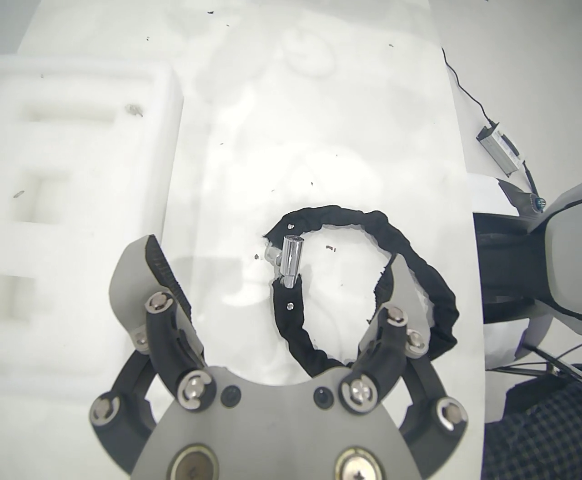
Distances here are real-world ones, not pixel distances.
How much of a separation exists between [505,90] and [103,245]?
2183 mm

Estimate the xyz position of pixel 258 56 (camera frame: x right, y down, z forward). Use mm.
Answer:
(-26, -241, 269)

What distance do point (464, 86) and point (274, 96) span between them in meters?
1.62

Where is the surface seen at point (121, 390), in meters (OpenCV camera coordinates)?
(-0.054, 0.050, 0.071)

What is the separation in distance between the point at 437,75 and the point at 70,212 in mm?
504

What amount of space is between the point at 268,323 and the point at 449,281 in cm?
22.9

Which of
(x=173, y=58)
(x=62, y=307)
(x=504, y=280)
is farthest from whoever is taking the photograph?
(x=504, y=280)

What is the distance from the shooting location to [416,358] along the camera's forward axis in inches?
3.09

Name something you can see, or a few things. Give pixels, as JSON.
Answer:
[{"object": "chain lock", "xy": [346, 215]}]

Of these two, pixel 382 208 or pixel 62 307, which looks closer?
pixel 62 307

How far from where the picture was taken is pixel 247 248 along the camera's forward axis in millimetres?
231

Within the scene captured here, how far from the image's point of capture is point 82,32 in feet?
0.77

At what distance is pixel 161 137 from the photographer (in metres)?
0.20

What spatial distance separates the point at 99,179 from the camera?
0.19 meters

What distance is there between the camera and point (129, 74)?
0.651 feet

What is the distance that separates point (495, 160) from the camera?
1.12m

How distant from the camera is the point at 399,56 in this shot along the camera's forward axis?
12.10 inches

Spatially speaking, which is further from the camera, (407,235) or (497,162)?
(497,162)
